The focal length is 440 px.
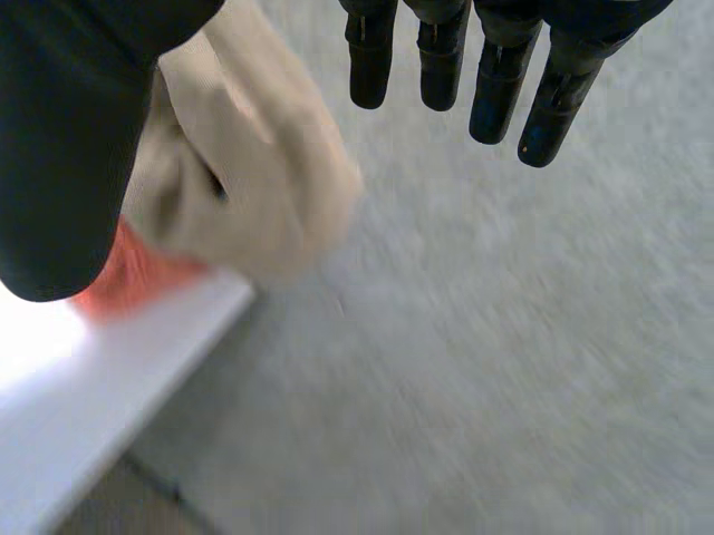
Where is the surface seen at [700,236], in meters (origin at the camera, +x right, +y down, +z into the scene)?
(0.450, -0.035, 0.564)

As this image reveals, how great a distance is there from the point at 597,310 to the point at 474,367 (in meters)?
0.20

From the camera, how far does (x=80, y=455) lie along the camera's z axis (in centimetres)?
17.4

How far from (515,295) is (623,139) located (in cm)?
24.2

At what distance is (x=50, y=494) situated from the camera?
0.526 feet

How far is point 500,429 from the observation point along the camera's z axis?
0.72 metres

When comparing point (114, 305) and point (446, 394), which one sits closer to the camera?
point (114, 305)

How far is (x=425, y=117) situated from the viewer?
566 millimetres

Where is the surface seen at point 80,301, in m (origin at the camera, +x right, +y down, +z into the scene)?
(-0.129, 0.018, 0.207)

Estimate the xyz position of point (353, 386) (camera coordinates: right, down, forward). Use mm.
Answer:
(0, 204, 733)

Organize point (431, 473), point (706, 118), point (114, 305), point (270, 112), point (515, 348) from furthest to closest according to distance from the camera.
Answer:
point (431, 473) → point (515, 348) → point (706, 118) → point (114, 305) → point (270, 112)

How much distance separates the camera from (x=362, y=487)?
81.2 centimetres

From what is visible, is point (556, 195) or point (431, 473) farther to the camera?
point (431, 473)

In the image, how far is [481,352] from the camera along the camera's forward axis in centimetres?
67.3

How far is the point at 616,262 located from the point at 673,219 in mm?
85

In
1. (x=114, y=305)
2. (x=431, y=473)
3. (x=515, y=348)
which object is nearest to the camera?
(x=114, y=305)

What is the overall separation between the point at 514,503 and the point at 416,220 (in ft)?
1.78

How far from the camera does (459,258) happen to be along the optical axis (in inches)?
24.61

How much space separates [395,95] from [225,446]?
27.16 inches

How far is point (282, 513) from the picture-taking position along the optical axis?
87.1 cm

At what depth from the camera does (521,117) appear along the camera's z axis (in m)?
0.55

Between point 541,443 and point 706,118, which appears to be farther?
point 541,443

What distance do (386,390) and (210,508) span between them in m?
0.49
